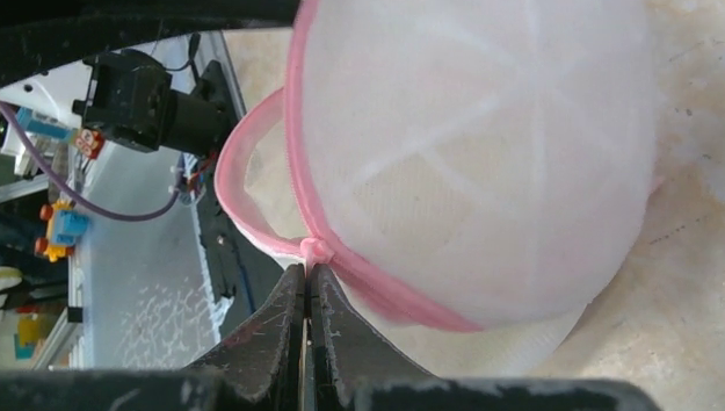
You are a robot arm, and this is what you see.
I'd like the distance from the camera to the point at <490, 236>.
Answer: 0.158 m.
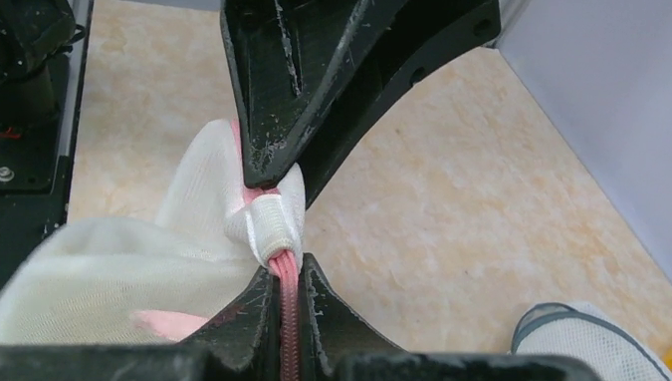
I'd like the distance from the camera to the point at <416, 295>.
Answer: 0.440 m.
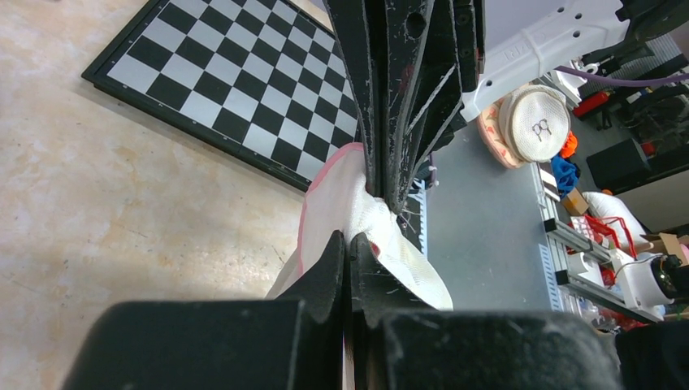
I'd like the distance from the camera to the point at <132, 110>.
Answer: 0.363 m.
